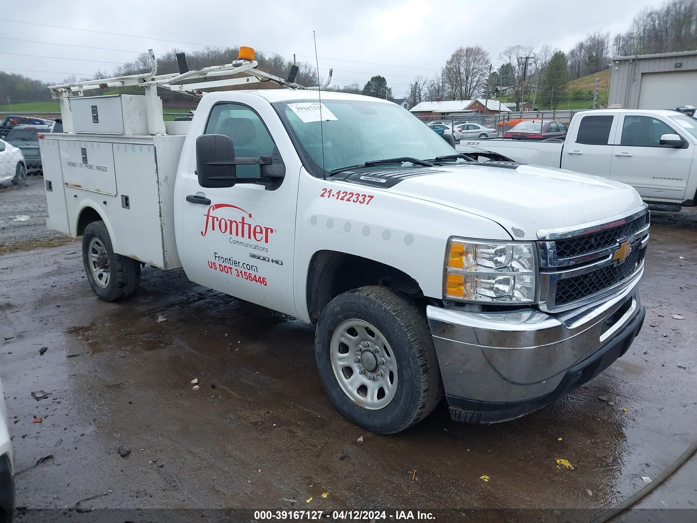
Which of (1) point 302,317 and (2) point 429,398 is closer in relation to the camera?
(2) point 429,398

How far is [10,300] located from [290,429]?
4.31 m

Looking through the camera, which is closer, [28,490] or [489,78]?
[28,490]

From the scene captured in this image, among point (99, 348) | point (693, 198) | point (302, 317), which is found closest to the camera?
point (302, 317)

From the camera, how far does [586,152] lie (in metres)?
9.74

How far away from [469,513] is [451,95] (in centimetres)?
7118

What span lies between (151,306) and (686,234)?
840 centimetres

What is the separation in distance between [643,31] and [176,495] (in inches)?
1064

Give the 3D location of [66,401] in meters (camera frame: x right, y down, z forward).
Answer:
(-1.98, 0.98, 3.80)

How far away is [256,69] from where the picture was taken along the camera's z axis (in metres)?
5.53

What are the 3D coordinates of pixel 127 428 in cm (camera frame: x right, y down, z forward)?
(-140, 106, 344)

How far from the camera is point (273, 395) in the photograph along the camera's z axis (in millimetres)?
3832

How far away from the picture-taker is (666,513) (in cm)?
265

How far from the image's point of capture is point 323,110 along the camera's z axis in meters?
4.00

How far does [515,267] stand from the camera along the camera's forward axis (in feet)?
8.68

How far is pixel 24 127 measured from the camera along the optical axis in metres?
18.7

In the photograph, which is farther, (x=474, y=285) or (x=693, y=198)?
(x=693, y=198)

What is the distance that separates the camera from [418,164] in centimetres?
378

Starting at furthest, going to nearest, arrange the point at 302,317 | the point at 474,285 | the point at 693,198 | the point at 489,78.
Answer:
the point at 489,78
the point at 693,198
the point at 302,317
the point at 474,285

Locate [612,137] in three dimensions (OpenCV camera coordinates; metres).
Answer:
(4.65, -2.19, 9.53)

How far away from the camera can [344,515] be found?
2.65 meters

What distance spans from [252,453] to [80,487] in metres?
0.91

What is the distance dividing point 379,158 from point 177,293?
336 centimetres
